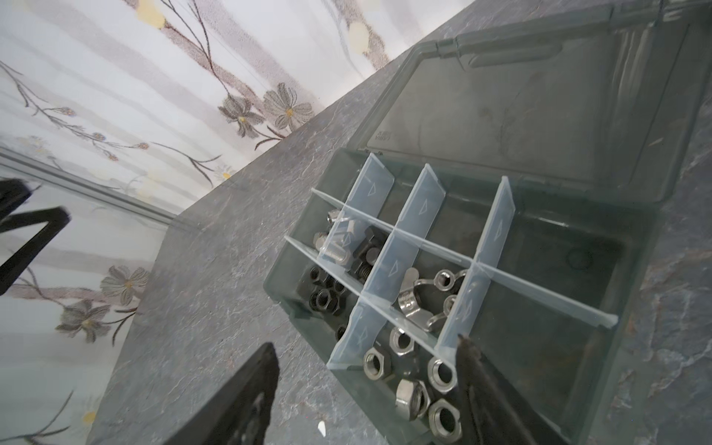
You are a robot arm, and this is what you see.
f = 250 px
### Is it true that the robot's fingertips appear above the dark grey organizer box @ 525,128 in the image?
no

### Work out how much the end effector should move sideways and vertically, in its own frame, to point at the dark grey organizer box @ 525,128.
right 16.0 cm, then up 4.6 cm

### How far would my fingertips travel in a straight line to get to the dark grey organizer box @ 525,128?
about 25.4 cm

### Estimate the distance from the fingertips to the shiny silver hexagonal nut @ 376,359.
about 16.2 cm

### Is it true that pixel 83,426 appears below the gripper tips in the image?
yes

